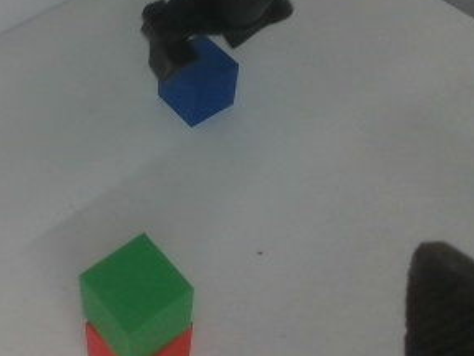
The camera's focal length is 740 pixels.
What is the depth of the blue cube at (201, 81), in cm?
65.4
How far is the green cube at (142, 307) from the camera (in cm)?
47.0
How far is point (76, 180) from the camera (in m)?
0.62
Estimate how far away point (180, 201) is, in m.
0.60
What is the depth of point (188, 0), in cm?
53.7
